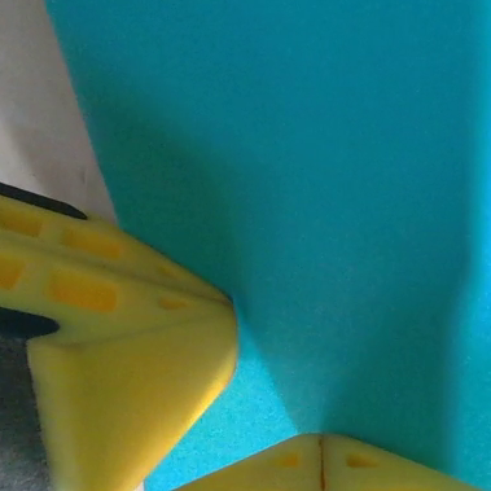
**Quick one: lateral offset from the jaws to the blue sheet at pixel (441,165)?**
1.6 centimetres right

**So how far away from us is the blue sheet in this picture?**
6.6 centimetres

